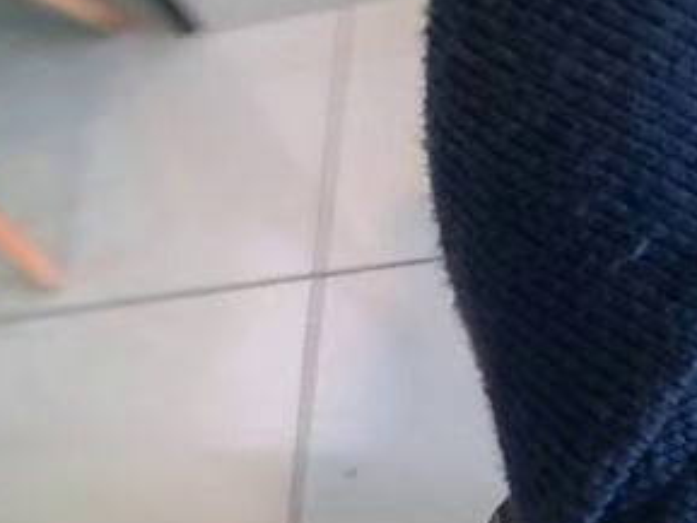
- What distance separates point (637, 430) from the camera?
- 2.3 inches.
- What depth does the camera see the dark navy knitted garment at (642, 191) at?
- 2.3 inches.
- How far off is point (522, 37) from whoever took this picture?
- 2.4 inches.
